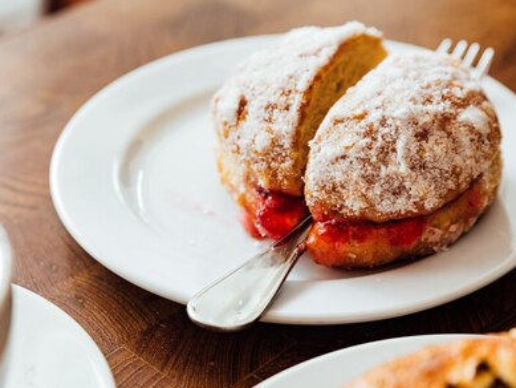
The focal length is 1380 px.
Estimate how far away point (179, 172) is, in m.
0.553
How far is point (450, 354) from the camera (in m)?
0.362
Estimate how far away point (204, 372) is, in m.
0.446
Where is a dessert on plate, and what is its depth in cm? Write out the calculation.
Position in the image: (357, 146)
Opposite edges: (211, 109), (498, 178)
Apparent span = √((498 - 211)² + (178 - 109)²) = 295 px
Actual span ≈ 10.4 cm
Depth = focal length · actual span / apparent span = 1380 · 10.4 / 295 = 48.7 cm
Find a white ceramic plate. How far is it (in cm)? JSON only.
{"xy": [198, 227], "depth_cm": 51.5}
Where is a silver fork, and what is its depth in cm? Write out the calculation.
Position in the image: (287, 251)
Opposite edges: (207, 328), (486, 49)
Apparent span = √((486 - 207)² + (328 - 49)²) = 395 px
Actual span ≈ 13.2 cm
Depth = focal length · actual span / apparent span = 1380 · 13.2 / 395 = 46.1 cm
